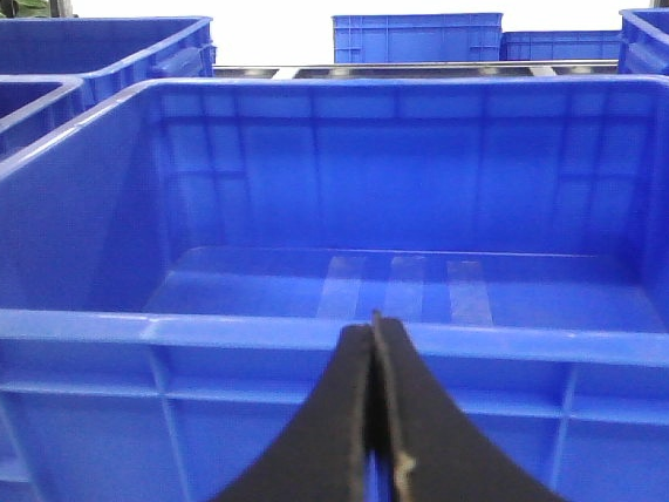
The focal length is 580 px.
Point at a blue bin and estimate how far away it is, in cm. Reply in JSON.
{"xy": [448, 38], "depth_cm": 146.1}
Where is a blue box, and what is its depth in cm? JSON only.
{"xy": [653, 43], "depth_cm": 61.3}
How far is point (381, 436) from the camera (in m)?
0.094
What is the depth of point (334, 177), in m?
0.501
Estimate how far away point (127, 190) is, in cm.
43.9
